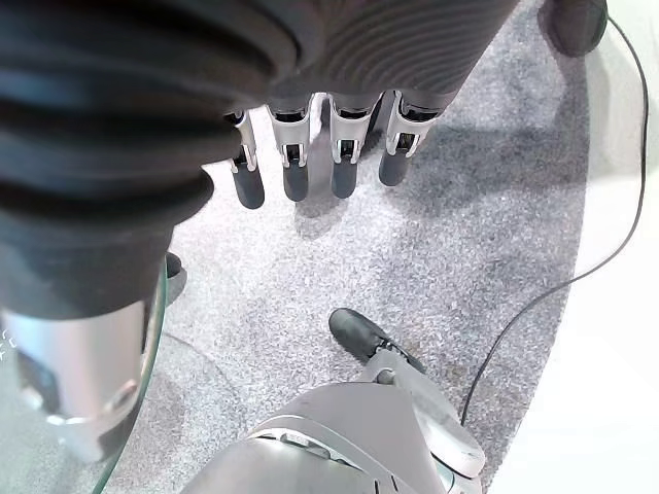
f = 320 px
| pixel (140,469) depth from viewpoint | 608 millimeters |
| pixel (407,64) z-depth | 84 millimeters |
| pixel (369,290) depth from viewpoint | 646 millimeters |
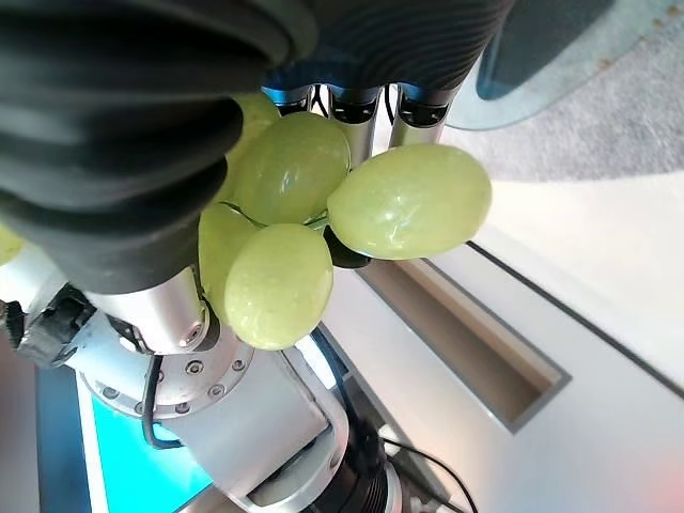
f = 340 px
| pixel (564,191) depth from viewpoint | 1004 millimeters |
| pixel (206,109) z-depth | 62 millimeters |
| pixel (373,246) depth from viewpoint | 96 millimeters |
